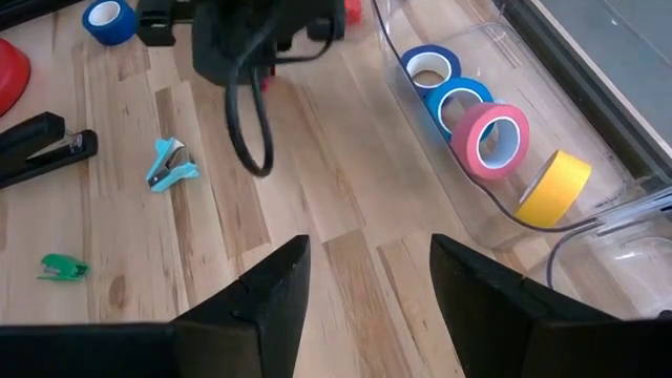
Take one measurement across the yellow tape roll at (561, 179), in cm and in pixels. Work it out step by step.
Physical size: about 5.6 cm
Opposite edges: (531, 224), (575, 158)
Apparent size = sqrt((575 - 531)^2 + (224 - 158)^2) = 79 px
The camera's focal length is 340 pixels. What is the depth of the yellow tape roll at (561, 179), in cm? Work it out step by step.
Depth = focal length * physical size / apparent size = 340 * 5.6 / 79 = 24.1 cm
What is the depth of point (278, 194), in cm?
33.7
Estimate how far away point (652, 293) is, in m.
0.260
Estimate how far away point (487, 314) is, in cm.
7.3
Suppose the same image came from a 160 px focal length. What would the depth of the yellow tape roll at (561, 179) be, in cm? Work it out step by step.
Depth = focal length * physical size / apparent size = 160 * 5.6 / 79 = 11.3 cm
